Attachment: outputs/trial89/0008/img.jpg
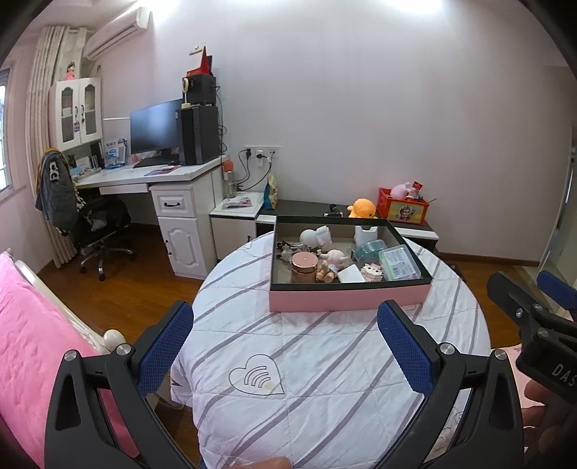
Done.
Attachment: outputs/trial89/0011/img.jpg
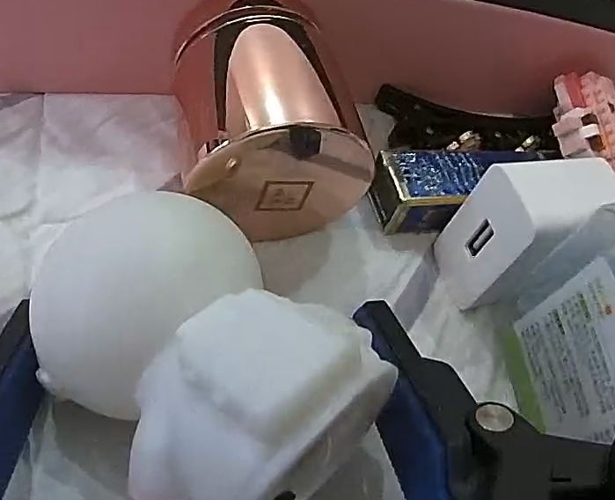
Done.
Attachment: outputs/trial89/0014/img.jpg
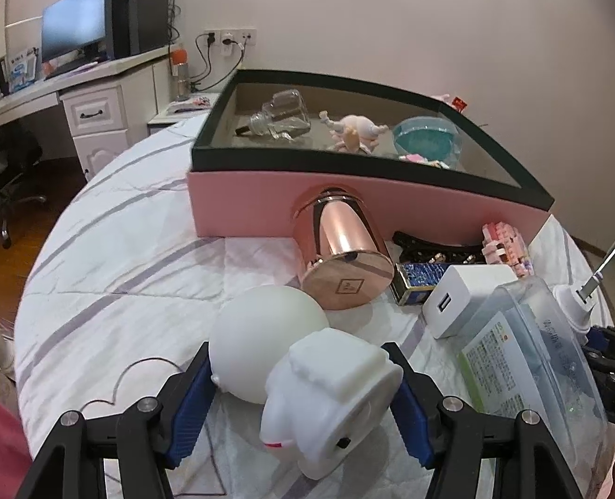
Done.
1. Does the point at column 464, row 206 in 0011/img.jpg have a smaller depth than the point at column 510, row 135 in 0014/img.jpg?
yes
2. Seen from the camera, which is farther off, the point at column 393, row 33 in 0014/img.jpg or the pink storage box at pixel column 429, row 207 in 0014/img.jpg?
the point at column 393, row 33 in 0014/img.jpg
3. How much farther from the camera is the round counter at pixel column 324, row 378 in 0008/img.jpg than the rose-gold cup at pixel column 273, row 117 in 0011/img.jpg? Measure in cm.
12.6 cm
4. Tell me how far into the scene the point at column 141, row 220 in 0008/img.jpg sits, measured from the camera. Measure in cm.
194.0 cm
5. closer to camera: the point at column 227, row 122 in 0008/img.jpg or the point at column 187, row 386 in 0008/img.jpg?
the point at column 187, row 386 in 0008/img.jpg
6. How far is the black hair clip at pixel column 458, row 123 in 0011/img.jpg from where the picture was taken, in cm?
17.5 cm
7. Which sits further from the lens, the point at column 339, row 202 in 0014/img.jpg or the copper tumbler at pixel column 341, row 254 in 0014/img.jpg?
the point at column 339, row 202 in 0014/img.jpg
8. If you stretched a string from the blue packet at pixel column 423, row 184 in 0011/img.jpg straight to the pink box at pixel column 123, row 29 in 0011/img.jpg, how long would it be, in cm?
9.4 cm
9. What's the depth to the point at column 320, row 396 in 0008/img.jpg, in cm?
21.5 cm
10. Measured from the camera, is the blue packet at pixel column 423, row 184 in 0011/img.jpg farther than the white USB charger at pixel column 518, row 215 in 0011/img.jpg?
yes
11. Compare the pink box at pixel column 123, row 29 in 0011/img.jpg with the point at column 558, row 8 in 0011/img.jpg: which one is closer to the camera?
the pink box at pixel column 123, row 29 in 0011/img.jpg
